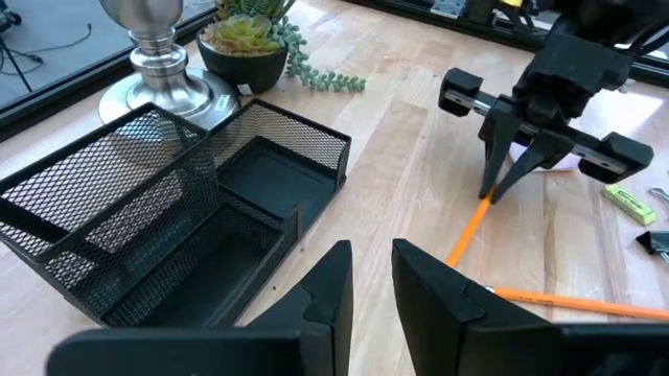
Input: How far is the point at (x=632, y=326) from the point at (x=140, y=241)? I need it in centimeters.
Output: It's about 22.1 centimeters.
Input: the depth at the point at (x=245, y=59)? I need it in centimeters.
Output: The depth is 35.1 centimeters.
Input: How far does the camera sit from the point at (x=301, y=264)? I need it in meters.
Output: Around 0.259 meters.
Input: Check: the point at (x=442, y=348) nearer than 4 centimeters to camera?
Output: no
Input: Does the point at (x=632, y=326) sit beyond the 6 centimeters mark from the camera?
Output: no
